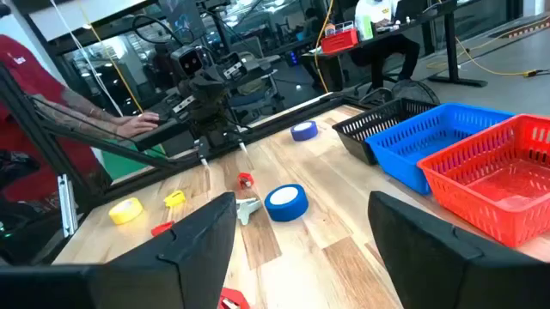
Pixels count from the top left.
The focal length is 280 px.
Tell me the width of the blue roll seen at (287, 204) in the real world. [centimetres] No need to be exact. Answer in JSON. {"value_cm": 6}
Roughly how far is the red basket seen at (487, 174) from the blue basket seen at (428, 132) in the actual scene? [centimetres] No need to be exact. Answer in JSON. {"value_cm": 11}
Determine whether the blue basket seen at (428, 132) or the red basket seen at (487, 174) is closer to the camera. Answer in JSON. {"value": "red basket"}
